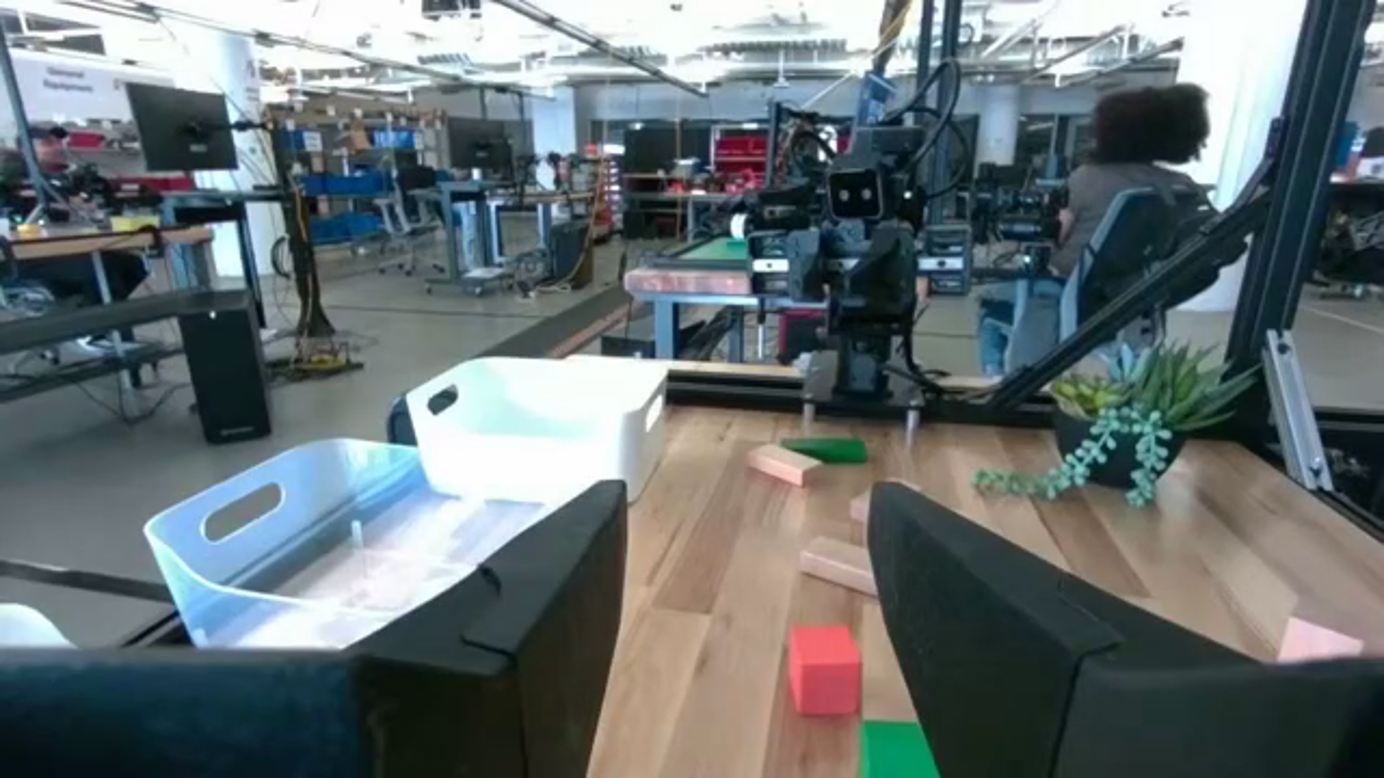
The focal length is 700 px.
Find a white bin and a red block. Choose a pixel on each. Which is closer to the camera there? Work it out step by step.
White bin: at (584, 398), depth ≈ 68.8 cm
Red block: at (824, 655), depth ≈ 34.3 cm
Comparison: 34.3 < 68.8
Closer to the camera: red block
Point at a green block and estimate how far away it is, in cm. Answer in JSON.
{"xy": [833, 450], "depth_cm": 64.5}
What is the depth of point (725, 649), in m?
0.390
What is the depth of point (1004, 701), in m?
0.071
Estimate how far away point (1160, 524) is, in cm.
52.4
